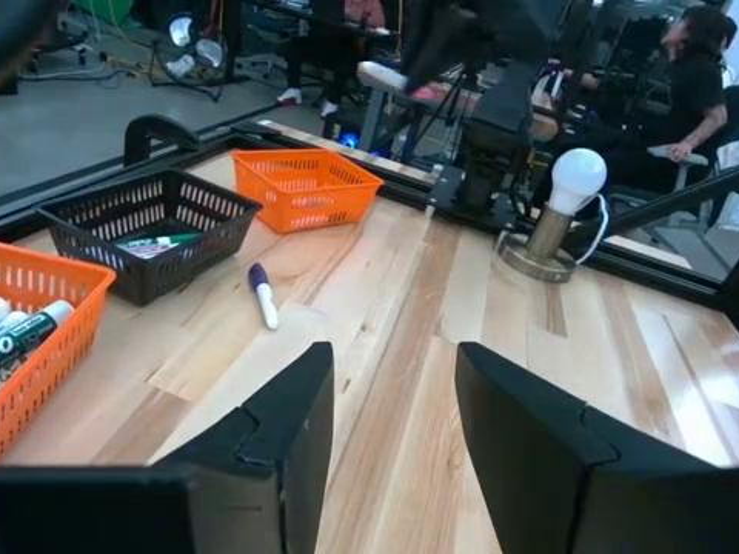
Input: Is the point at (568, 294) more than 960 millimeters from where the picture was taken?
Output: Nope
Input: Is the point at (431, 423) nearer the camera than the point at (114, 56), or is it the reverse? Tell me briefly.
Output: The point at (431, 423), by the look of it.
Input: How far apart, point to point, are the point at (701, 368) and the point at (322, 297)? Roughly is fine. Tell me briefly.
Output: ~401 millimeters
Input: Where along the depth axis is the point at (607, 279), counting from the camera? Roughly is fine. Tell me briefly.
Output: Close to 672 millimeters.
